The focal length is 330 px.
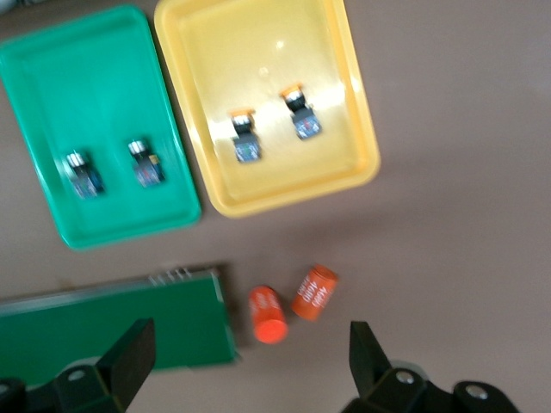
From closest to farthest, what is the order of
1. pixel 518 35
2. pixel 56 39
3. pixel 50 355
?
pixel 518 35
pixel 56 39
pixel 50 355

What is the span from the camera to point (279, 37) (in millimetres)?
489

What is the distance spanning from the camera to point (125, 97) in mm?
529

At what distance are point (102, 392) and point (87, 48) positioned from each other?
57.5 centimetres

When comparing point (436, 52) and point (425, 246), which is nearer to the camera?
point (436, 52)

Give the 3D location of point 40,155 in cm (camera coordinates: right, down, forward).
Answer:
(-39.2, -8.7, 54.6)

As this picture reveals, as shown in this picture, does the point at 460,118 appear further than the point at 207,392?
No

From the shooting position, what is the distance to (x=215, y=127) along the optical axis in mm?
525

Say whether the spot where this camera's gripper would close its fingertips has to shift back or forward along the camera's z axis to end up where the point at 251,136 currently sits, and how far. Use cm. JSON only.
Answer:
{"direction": "forward", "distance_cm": 33.8}

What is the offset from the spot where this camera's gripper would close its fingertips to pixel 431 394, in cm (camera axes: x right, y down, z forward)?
(5.8, -0.3, -6.3)

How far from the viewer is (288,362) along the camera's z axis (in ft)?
1.97

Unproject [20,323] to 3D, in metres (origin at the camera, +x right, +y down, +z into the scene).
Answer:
(-0.425, 0.192, 0.545)

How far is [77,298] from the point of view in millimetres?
530

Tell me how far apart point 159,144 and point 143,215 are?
12.6cm

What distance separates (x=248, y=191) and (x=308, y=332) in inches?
10.62

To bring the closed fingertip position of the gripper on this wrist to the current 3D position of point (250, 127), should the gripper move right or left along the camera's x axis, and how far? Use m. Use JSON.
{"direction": "left", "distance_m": 0.030}

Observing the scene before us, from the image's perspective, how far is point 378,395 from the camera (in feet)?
0.31

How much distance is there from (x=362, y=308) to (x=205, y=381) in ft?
1.07

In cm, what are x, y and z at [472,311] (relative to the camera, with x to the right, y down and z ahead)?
(32.4, 17.2, 55.1)

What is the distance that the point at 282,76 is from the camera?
50.0cm

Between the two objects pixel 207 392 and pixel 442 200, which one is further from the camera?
pixel 207 392

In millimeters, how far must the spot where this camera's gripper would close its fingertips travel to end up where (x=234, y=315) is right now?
450

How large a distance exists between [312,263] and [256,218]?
0.12m

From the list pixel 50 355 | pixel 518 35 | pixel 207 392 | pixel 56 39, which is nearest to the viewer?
pixel 518 35

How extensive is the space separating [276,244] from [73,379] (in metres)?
0.46

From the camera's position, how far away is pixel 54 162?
1.840 feet

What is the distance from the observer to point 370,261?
54.9cm
